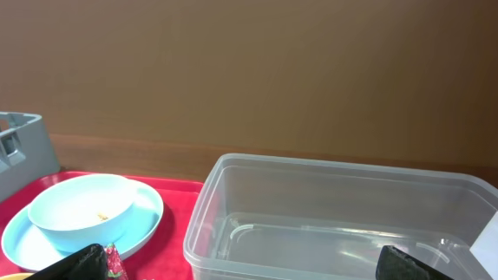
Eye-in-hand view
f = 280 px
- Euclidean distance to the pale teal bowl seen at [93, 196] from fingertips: 377 mm.
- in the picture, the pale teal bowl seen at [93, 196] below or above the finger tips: Above.
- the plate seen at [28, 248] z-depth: 329 mm.
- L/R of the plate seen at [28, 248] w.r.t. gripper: Left.
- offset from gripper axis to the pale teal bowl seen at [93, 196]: Left 217 mm and down 151 mm.
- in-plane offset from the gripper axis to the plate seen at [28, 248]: Left 253 mm and down 166 mm.
